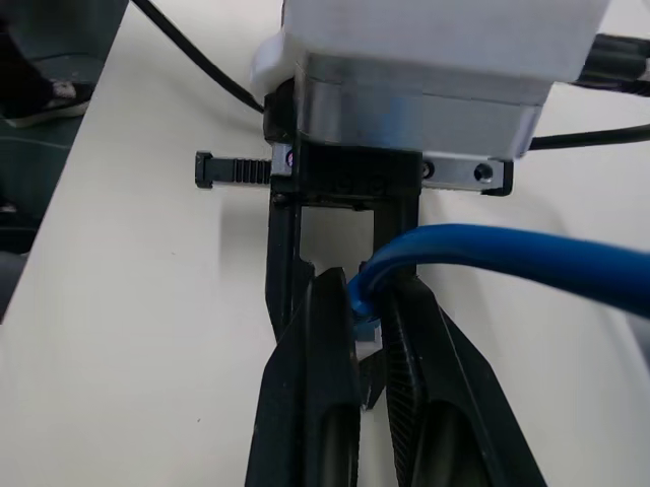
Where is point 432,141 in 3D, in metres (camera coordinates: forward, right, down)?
(0.077, 0.021, -0.020)

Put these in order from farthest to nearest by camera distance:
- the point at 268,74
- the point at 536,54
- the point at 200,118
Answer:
the point at 200,118, the point at 268,74, the point at 536,54

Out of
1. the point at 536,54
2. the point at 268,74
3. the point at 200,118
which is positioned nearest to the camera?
the point at 536,54

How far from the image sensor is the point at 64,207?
0.152 m

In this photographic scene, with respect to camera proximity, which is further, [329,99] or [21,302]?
[21,302]

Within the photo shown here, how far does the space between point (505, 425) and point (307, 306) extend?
0.037m

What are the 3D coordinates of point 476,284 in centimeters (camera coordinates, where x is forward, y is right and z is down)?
(17.4, 6.8, 1.6)

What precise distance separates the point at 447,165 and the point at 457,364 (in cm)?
7.4

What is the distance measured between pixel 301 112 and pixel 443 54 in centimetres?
2.9

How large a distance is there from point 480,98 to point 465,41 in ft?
0.043

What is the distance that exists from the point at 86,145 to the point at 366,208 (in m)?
0.122

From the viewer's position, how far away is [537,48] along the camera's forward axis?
0.060 metres

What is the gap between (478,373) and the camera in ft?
0.210

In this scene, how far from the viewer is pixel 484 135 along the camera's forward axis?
0.248 feet

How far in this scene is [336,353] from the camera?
2.59 inches

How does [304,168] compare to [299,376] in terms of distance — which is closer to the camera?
[299,376]

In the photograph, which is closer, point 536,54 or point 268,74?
point 536,54

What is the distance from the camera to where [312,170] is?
0.109 m

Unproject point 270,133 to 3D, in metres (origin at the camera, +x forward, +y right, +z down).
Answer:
(0.111, -0.014, -0.032)

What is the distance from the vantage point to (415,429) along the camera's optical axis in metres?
0.061

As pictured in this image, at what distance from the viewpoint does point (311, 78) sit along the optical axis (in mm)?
70

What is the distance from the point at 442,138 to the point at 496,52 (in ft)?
0.061

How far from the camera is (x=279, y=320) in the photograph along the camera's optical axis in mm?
124
